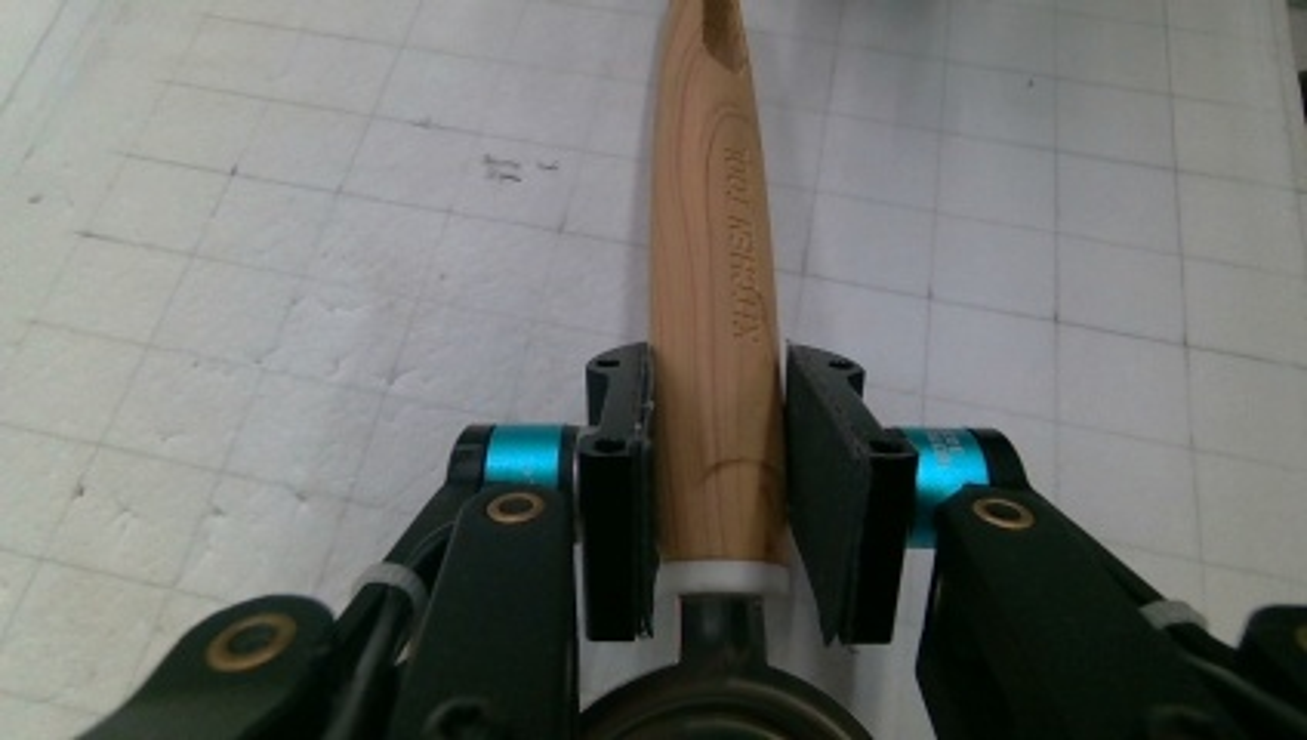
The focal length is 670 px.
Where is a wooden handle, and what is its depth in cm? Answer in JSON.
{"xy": [719, 442], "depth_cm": 8.9}
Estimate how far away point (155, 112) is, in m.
0.14
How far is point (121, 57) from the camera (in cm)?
15.0
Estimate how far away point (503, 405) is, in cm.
12.1
